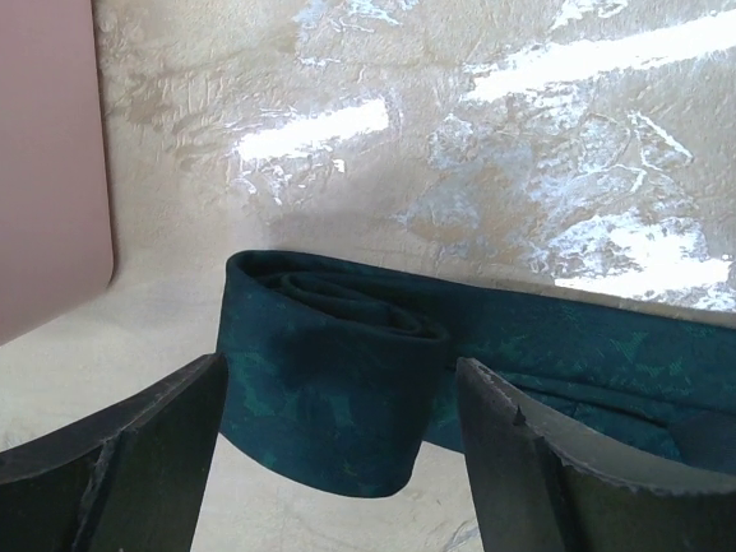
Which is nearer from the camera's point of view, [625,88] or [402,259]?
[625,88]

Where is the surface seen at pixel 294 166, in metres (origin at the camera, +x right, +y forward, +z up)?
(-0.030, 0.201, 0.044)

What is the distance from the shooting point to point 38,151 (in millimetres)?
180

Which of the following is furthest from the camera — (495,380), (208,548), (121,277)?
(208,548)

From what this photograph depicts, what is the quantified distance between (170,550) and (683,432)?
179mm

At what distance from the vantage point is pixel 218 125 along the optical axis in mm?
204

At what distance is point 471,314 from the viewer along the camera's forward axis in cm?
19.0

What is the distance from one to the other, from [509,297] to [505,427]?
0.306 ft

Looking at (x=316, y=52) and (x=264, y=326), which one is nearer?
(x=264, y=326)

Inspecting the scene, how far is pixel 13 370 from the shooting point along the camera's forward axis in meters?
0.271

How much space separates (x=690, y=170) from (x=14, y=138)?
0.230 meters

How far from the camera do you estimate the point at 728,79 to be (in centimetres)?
15.8

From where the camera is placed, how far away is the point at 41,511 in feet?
0.205

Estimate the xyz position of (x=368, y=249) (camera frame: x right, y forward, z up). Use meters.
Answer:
(0.000, 0.202, 0.011)

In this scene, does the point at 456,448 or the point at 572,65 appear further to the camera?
the point at 456,448

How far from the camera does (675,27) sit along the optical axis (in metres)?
0.158

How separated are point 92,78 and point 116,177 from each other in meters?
0.042

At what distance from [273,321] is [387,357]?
3.9 centimetres

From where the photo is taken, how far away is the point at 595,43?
16.4 centimetres

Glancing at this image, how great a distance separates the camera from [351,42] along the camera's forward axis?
7.22 inches

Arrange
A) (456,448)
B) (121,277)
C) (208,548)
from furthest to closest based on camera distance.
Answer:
1. (208,548)
2. (121,277)
3. (456,448)

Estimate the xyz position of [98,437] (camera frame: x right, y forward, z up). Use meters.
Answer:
(-0.046, 0.084, -0.028)

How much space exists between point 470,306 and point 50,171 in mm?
167
